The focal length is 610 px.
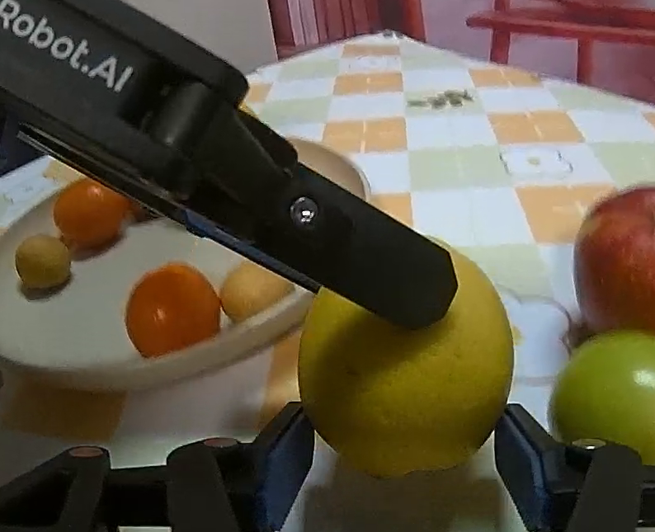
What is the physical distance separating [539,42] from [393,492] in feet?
2.524

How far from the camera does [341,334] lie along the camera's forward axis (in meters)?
0.124

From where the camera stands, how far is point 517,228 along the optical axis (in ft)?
0.903

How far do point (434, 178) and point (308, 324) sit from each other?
0.212 m

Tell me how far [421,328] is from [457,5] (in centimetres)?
75.8

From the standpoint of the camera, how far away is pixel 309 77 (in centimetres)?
51.3

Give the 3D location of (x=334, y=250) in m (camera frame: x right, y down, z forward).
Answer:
(0.001, -0.003, 0.114)

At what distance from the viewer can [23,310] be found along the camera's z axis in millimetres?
269

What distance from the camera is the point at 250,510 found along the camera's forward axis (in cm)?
9.4

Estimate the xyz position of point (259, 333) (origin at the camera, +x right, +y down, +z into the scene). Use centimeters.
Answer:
(-2.4, 2.3, 21.0)

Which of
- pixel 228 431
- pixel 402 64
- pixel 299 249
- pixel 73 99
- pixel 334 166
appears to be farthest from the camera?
pixel 402 64

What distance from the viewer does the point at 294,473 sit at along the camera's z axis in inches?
4.60

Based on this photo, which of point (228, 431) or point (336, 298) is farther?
point (228, 431)

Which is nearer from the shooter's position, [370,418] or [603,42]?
[370,418]

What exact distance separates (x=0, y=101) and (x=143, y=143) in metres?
0.023

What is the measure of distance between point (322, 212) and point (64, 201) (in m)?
0.231

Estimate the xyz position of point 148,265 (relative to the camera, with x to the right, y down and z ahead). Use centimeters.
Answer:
(-8.6, 0.0, 28.7)

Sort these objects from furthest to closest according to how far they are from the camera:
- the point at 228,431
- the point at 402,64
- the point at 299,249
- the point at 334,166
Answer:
the point at 402,64, the point at 334,166, the point at 228,431, the point at 299,249

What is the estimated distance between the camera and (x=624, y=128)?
0.353 m

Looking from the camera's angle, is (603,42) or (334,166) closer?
(334,166)

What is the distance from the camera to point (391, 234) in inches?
4.61

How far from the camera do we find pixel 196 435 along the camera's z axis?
0.201 m

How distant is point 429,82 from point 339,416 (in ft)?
1.276
